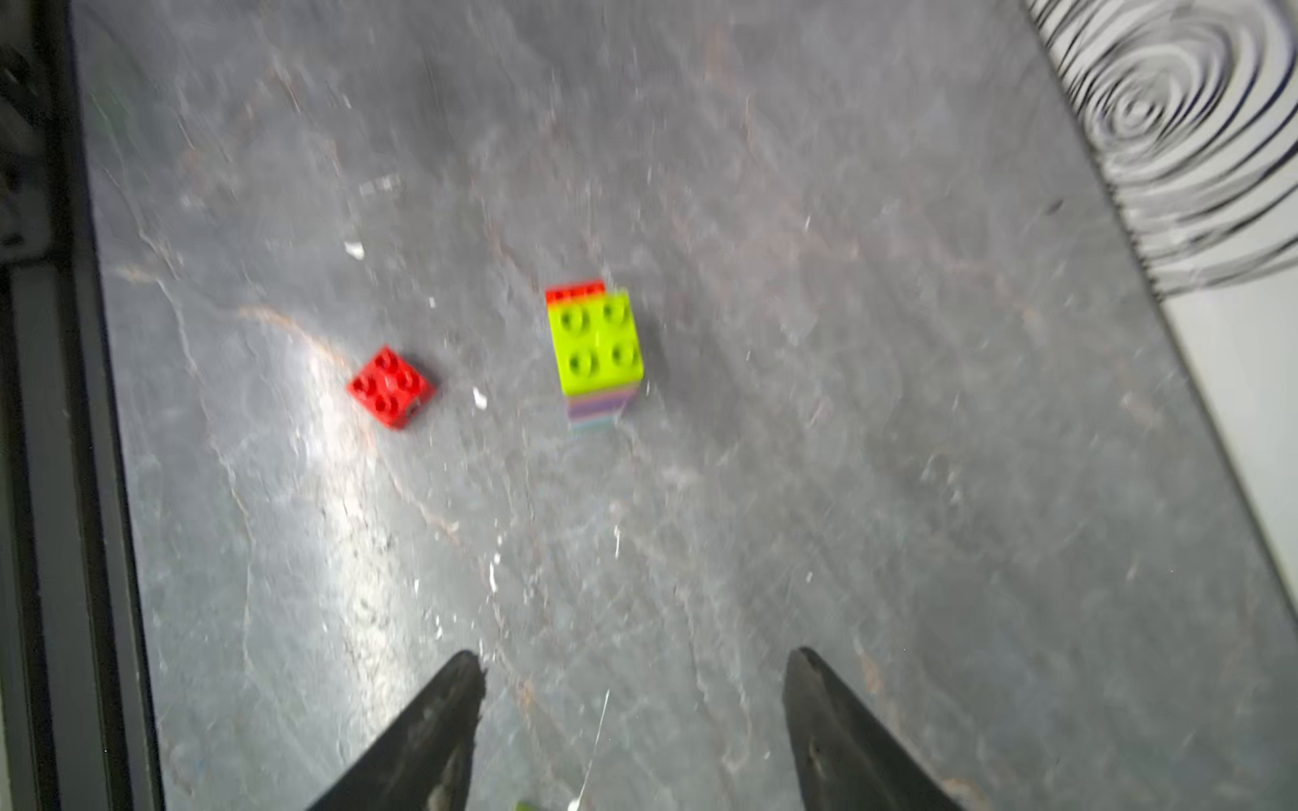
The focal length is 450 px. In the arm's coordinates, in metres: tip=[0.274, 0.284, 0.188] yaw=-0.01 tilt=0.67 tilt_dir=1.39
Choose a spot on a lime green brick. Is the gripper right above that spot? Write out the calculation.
Lime green brick: pixel (592, 325)
Spot straight below the gripper: (597, 556)
Offset right in the picture ≈ -0.010 m
Offset up in the picture ≈ 0.092 m
Picture right, in the arm's axes = (cos(yaw), sin(yaw)) = (cos(-0.01), sin(-0.01)) = (1.000, -0.010)
Picture up, in the arm's axes = (-sin(yaw), cos(yaw)) = (0.010, 1.000)
Move = offset right × picture right + offset up × picture up = -0.010 × (1.000, -0.010) + 0.092 × (0.010, 1.000) = (-0.009, 0.092) m
Goal = tip + move = (0.274, 0.284) + (-0.009, 0.092) = (0.265, 0.376) m
Distance to move = √((-0.009)² + 0.092²) = 0.092 m
Lined up (within 0.02 m)? 0.092 ≥ 0.02, so no
